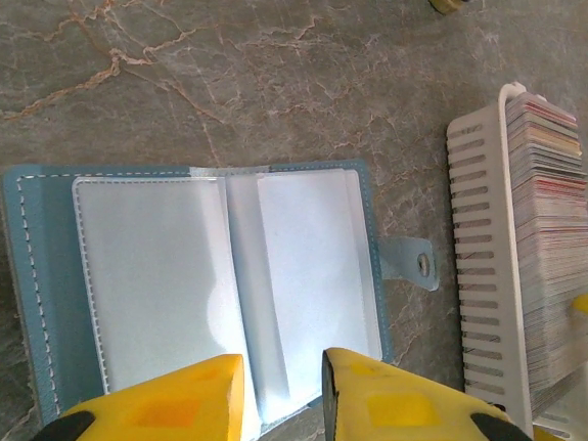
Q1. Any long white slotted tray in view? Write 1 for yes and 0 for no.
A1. 1

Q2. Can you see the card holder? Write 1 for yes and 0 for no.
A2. 1

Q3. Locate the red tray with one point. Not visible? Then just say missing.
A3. missing

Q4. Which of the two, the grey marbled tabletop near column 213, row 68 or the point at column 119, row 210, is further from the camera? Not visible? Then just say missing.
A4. grey marbled tabletop near column 213, row 68

